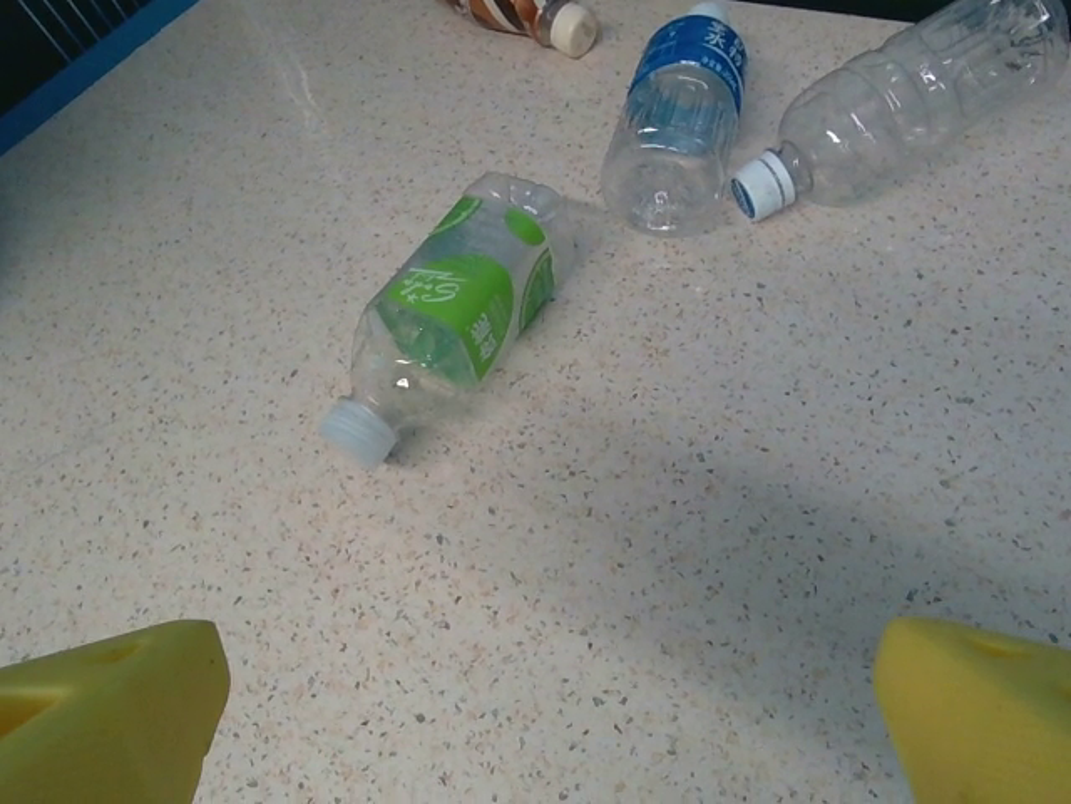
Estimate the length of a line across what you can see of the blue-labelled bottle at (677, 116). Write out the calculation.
Physical span: about 6.3 cm
Edge pixels: (626, 102), (735, 132)
Span in the image = sqrt((735 - 626)^2 + (132 - 102)^2) = 113 px
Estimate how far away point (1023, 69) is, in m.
0.317
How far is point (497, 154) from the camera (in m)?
0.431
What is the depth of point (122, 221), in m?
0.460
